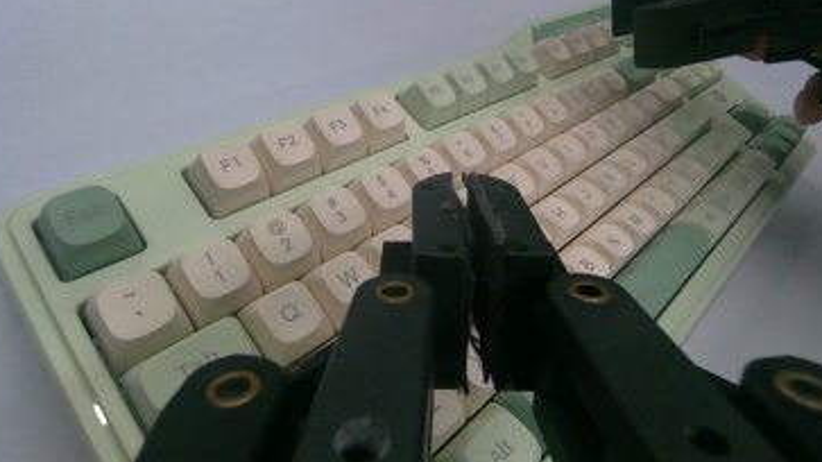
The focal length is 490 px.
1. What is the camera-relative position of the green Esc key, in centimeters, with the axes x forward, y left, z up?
[11.4, 7.5, -0.6]
